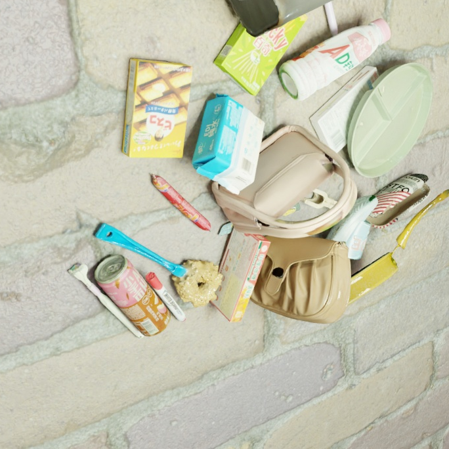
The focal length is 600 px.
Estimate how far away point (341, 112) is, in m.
1.087
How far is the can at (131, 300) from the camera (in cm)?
94.9
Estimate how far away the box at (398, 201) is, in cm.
123.7
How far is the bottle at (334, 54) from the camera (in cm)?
99.9
